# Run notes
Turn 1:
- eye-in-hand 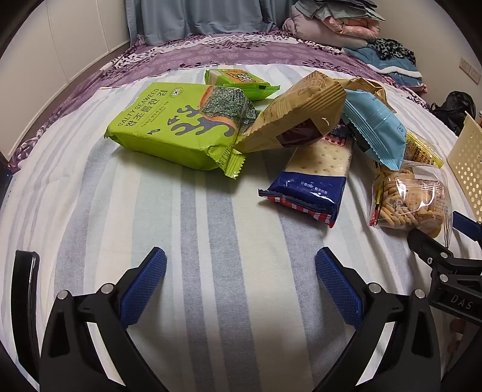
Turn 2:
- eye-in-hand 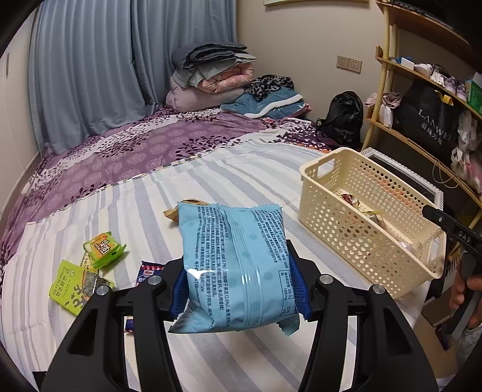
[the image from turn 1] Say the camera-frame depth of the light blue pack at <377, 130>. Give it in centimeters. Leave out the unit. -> 10.5
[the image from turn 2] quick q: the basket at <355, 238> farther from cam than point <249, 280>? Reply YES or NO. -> YES.
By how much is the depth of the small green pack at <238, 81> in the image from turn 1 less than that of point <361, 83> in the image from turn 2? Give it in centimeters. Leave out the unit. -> 59.9
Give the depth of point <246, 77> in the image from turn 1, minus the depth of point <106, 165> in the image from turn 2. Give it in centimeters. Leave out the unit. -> -49.7
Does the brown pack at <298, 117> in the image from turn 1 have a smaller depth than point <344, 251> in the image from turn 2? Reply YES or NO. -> YES.
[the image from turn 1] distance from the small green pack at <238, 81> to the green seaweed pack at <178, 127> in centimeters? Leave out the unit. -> 9.7
